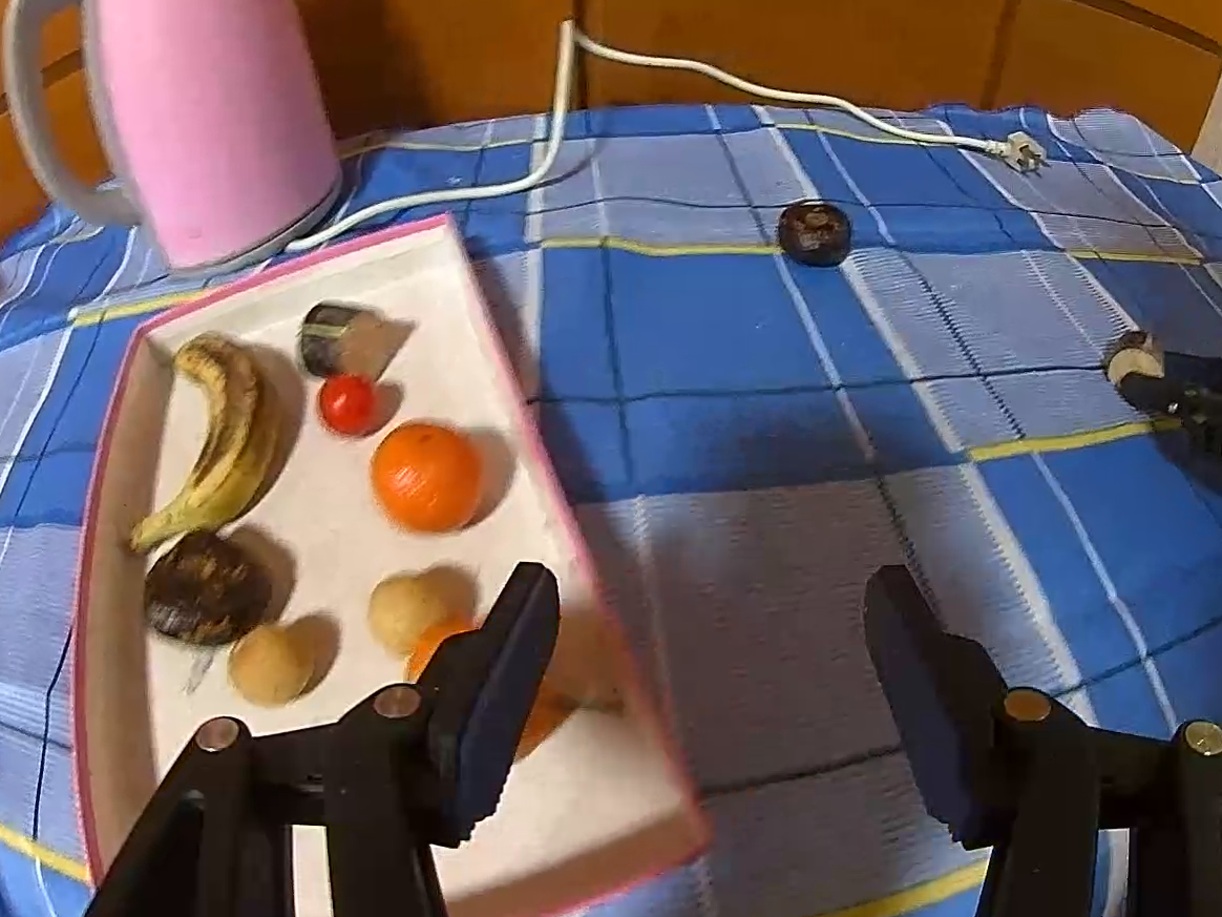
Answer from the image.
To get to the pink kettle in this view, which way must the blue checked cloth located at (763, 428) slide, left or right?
Left
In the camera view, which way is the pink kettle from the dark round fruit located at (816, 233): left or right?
Left
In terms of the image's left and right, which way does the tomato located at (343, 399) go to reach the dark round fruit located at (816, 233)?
Right
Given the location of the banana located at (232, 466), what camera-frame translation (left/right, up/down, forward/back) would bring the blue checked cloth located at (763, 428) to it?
Left 20.0cm, down 1.4cm, back 6.6cm
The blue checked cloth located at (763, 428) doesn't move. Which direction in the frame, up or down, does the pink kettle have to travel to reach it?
Down
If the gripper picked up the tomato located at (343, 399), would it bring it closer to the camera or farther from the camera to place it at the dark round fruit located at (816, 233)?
Farther
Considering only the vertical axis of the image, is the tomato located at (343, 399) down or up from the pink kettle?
Down
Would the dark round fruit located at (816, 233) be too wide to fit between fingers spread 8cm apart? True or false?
False
